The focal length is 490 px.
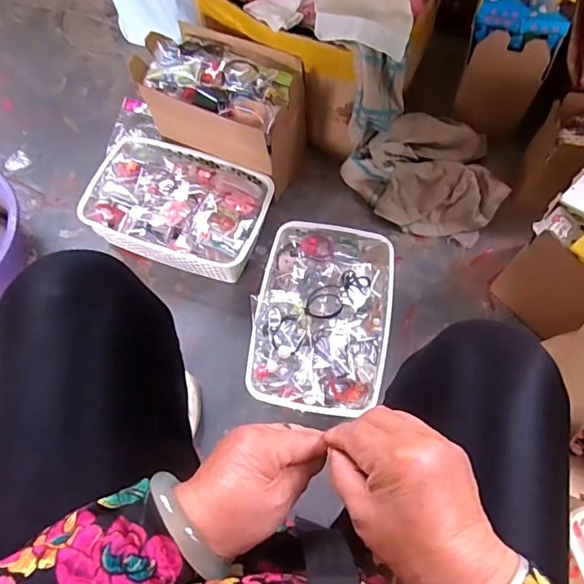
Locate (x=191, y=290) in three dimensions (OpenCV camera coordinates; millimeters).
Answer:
(-179, -3, 861)

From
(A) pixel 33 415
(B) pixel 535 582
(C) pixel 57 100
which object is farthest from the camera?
(C) pixel 57 100

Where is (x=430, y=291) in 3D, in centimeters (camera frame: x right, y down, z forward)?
(24.7, -0.1, 86.8)

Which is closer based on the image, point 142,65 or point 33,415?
point 33,415

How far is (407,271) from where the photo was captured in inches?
34.95

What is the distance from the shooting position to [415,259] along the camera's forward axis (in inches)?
35.16

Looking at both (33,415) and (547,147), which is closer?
(33,415)

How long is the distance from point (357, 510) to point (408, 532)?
0.03 metres

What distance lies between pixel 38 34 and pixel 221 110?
0.64 metres

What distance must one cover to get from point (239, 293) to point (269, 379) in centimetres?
20.6

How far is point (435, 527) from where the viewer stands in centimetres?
25.9

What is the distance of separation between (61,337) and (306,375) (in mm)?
390

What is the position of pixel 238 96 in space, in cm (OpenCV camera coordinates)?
(-8.4, -30.5, 76.0)

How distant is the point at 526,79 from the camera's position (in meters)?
0.85

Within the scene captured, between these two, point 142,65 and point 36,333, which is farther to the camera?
point 142,65

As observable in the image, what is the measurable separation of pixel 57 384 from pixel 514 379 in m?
0.36

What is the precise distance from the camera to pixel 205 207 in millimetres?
814

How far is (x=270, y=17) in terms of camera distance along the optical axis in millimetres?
727

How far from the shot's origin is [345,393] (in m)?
0.71

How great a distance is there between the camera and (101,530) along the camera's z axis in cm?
28.5

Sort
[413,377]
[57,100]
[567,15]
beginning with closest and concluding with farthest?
1. [413,377]
2. [567,15]
3. [57,100]

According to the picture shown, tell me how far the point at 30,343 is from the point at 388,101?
0.67 m

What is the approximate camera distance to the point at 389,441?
281 millimetres
